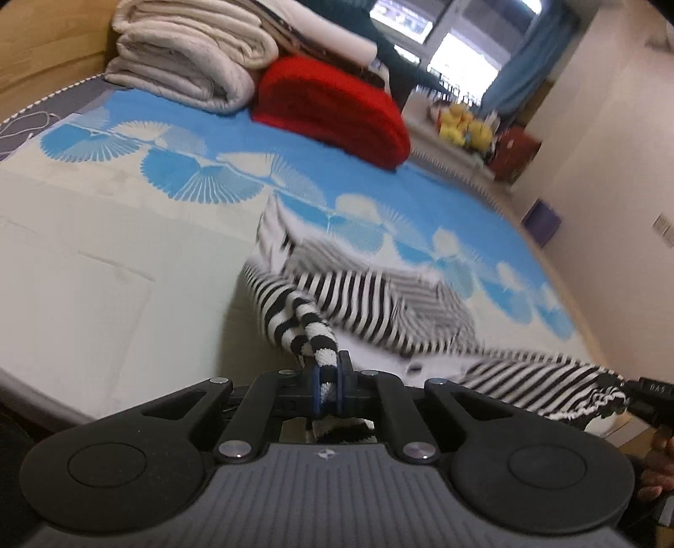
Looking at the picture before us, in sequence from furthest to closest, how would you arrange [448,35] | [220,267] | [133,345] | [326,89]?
[448,35]
[326,89]
[220,267]
[133,345]

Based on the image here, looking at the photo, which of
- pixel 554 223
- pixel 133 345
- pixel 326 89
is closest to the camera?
pixel 133 345

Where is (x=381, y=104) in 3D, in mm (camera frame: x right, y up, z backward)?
(173, 590, -927)

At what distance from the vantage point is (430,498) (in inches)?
1.75

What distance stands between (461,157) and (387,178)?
0.846 meters

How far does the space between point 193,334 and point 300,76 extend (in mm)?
836

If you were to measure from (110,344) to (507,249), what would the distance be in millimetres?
1324

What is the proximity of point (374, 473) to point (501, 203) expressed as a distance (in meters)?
1.980

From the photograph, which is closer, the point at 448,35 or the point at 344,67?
the point at 344,67

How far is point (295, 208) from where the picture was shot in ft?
2.117

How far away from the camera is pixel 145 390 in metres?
0.274

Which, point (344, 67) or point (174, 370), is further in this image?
point (344, 67)

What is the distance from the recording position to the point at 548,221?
59.26 inches

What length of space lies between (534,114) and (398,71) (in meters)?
1.306

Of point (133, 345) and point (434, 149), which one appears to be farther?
point (434, 149)

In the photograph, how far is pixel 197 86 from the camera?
0.791 metres

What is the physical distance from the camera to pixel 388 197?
3.021ft

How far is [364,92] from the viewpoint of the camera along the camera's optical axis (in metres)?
0.897

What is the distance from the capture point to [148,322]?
32.8cm

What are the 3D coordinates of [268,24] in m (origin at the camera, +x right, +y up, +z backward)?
(-0.198, 0.837, -0.757)

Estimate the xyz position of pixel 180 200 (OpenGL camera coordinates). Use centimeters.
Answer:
(-26.3, 14.2, -49.9)

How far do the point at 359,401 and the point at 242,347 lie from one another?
0.299 meters

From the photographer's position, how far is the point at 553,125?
4.674ft
